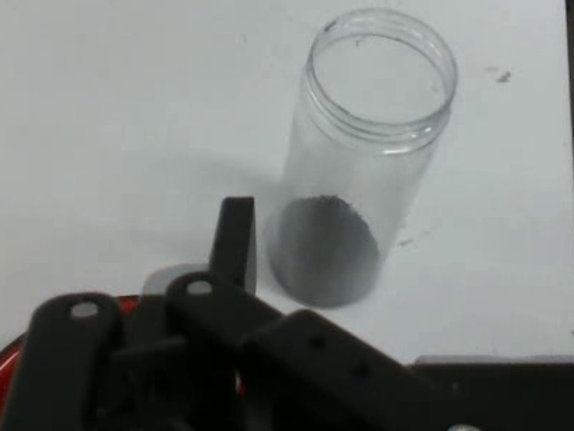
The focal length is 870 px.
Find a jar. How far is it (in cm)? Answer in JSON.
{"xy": [379, 82], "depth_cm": 36.0}
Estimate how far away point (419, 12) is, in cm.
60.5
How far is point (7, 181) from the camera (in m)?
0.498
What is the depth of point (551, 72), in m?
0.587
